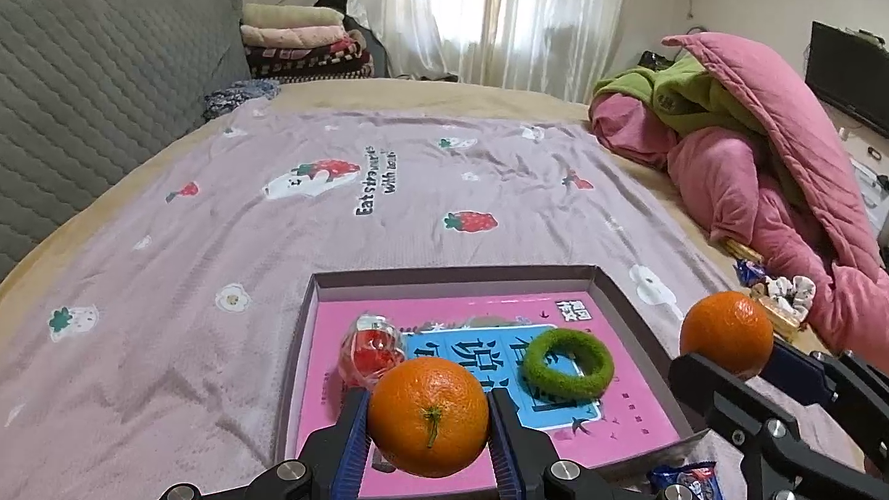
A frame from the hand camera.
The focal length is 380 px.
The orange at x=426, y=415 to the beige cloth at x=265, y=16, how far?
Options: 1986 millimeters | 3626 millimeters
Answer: 1986 millimeters
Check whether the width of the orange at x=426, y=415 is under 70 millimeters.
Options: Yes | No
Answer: Yes
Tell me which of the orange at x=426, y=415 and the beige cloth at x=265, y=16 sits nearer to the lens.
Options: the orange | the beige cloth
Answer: the orange
